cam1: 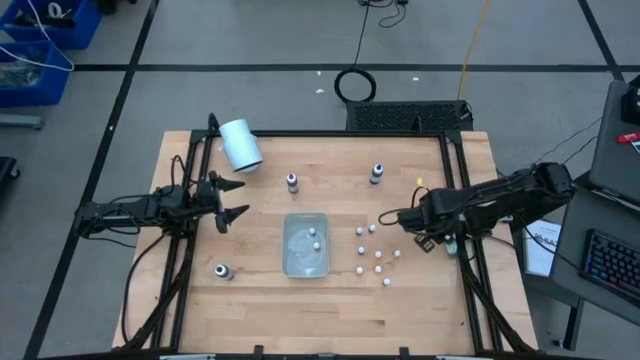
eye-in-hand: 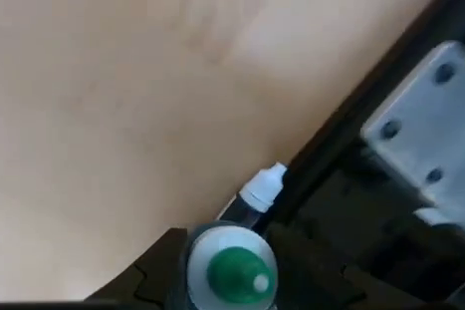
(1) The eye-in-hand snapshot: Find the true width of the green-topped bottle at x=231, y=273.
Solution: 0.7 inches.
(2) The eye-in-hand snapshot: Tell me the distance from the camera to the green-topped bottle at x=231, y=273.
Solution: 3.2 inches.
